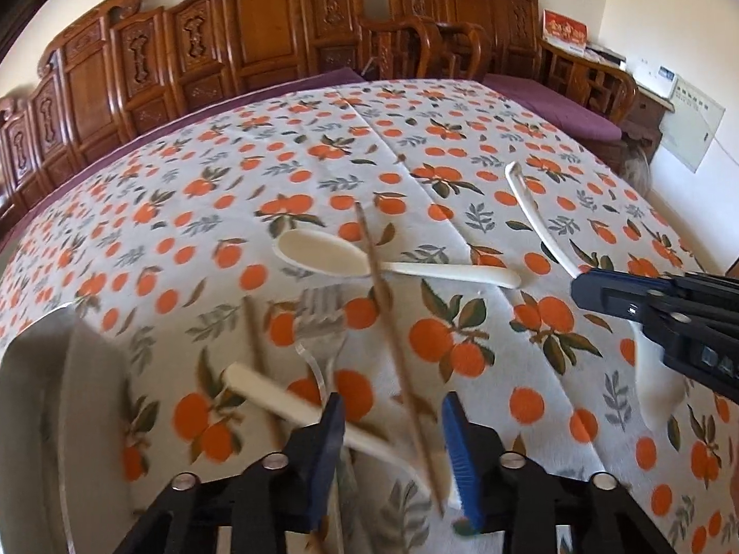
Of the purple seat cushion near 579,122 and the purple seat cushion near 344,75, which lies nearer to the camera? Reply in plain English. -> Comparing the purple seat cushion near 579,122 and the purple seat cushion near 344,75, the smaller distance from the camera belongs to the purple seat cushion near 579,122.
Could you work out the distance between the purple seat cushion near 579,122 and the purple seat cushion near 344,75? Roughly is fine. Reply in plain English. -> Straight-line distance, the purple seat cushion near 579,122 to the purple seat cushion near 344,75: 754 mm.
